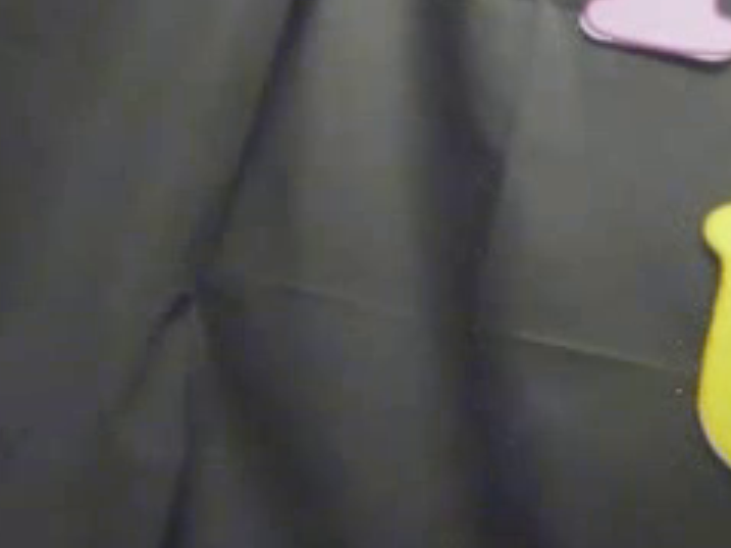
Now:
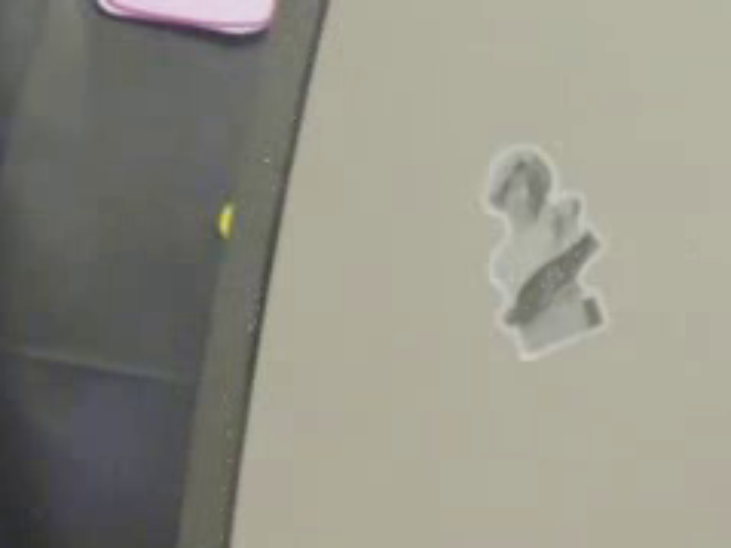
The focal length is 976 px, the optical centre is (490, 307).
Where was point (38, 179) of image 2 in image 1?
[540, 184]
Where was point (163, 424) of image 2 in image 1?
[652, 407]
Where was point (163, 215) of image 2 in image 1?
[649, 222]
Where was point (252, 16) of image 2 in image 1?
[721, 46]
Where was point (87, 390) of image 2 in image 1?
[584, 374]
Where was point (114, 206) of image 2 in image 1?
[611, 211]
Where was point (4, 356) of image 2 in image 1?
[508, 340]
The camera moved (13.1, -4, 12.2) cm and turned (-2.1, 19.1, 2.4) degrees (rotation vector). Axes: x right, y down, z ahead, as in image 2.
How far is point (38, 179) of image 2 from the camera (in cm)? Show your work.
Same point in image 1: (540, 184)
Lens distortion: too large to triangulate
Depth by eye ≈ 81.4 cm
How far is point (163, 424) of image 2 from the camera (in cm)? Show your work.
Same point in image 1: (652, 407)
Lens distortion: too large to triangulate
Depth by eye ≈ 81.4 cm
